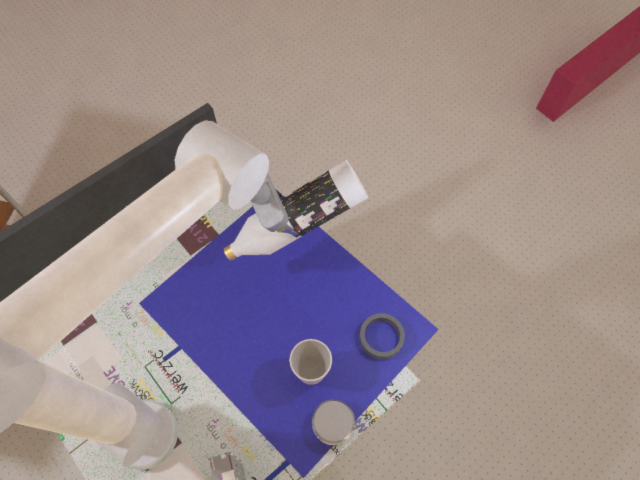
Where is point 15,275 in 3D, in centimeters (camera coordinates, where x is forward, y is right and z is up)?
(120.5, -64.0, -7.5)

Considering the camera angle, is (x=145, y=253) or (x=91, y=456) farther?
(x=91, y=456)

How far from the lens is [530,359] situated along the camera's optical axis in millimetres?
1892

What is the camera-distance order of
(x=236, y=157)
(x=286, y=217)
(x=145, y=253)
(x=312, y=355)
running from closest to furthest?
(x=145, y=253) < (x=236, y=157) < (x=286, y=217) < (x=312, y=355)

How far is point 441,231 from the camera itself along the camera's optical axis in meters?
2.103

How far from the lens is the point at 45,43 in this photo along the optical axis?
8.250ft

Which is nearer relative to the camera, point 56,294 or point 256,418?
point 56,294

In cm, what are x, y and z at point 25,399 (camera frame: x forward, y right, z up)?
(61.3, -31.5, -17.1)

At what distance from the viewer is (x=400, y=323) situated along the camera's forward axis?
123.5cm

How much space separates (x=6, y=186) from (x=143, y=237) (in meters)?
1.764

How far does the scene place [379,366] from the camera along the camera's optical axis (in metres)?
1.218

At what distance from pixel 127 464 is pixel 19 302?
1.620 feet

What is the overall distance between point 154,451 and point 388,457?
0.876 meters

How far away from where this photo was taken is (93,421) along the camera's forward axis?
0.823 metres

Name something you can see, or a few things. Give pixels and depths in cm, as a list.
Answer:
- bottle (303,211): 112.0 cm

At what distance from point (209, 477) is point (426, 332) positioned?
0.536 metres

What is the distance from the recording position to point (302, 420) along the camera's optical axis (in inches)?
46.04

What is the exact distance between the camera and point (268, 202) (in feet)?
3.354
